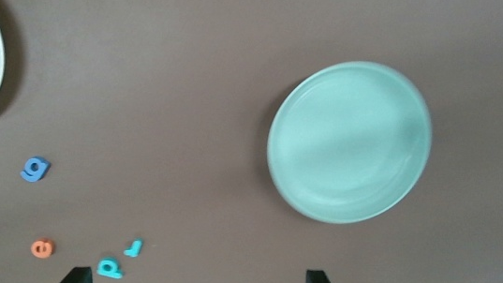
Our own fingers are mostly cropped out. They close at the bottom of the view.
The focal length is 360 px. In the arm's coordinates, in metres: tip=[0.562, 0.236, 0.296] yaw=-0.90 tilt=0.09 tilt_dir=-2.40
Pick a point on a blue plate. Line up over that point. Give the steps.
Blue plate: pixel (349, 140)
Spot straight below the gripper: (213, 144)
Gap right in the picture: about 0.172 m
Gap up in the picture: about 0.004 m
Picture right, in the arm's axes = (cos(yaw), sin(yaw)) = (cos(-0.90), sin(-0.90)) = (0.622, -0.783)
Picture up, in the arm's axes = (-sin(yaw), cos(yaw)) = (0.783, 0.622)
Move = gap right * picture right + gap up * picture up = 0.172 * (0.622, -0.783) + 0.004 * (0.783, 0.622) = (0.110, -0.132) m
New position = tip + move = (0.562, 0.236) + (0.110, -0.132) = (0.672, 0.104) m
Length of the move = sqrt(0.110^2 + (-0.132)^2) = 0.172 m
Lined up before moving (within 0.02 m)? 0.172 >= 0.02, so no
